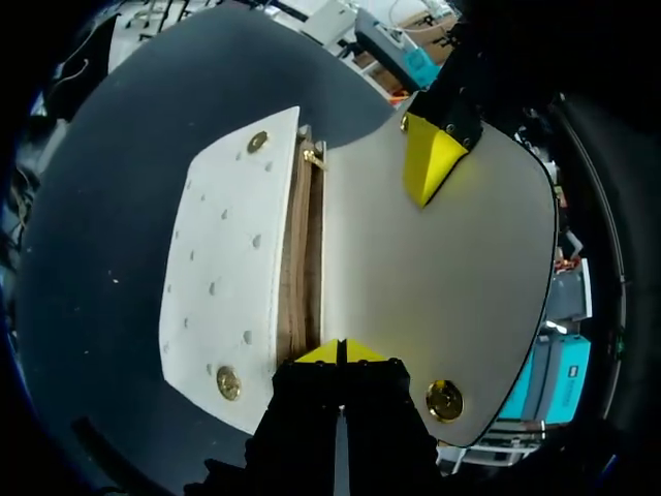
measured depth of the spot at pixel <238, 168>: 5.2 inches
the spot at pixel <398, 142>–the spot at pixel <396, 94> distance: 127.5 inches
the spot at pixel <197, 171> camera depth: 6.2 inches
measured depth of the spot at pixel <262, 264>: 4.2 inches
